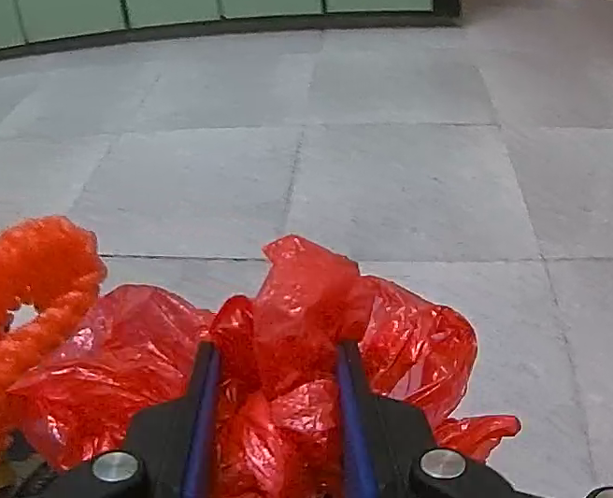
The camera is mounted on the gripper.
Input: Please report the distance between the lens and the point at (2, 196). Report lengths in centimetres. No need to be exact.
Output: 130 cm
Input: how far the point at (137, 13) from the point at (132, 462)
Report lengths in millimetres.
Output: 2132 mm
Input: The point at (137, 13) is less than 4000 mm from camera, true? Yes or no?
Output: Yes
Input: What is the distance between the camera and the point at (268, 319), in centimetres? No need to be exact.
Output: 12 cm
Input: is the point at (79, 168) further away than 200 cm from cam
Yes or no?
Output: No
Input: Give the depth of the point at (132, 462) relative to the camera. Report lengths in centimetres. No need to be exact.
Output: 8 cm
